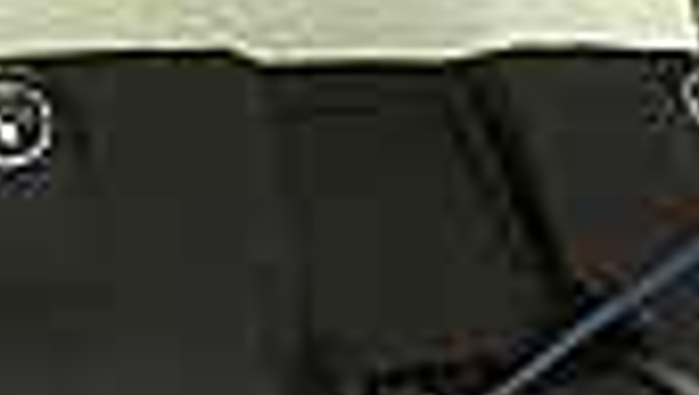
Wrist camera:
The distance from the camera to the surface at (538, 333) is 54.4 centimeters.
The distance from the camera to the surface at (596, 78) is 61.5 centimeters.
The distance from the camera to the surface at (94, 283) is 41.8 centimeters.
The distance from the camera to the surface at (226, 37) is 82.2 centimeters.
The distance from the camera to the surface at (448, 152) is 58.7 centimeters.
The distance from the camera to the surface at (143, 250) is 43.4 centimeters.
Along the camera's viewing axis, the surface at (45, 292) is 40.8 centimeters out.
